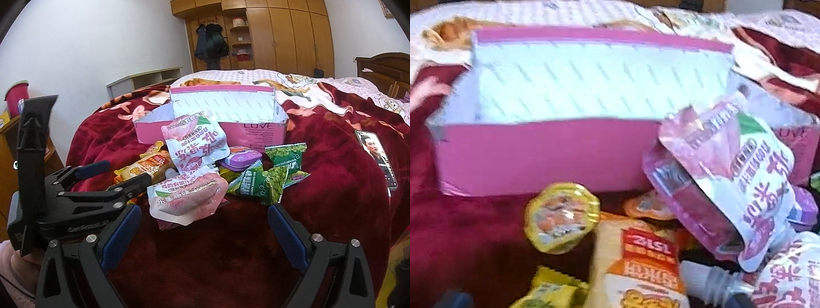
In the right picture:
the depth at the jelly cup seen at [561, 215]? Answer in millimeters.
168
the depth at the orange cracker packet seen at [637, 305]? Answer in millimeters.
118
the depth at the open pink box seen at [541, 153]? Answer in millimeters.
194
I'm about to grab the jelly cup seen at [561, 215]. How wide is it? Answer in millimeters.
39
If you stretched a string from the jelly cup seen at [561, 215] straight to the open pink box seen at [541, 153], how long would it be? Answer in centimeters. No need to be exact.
4
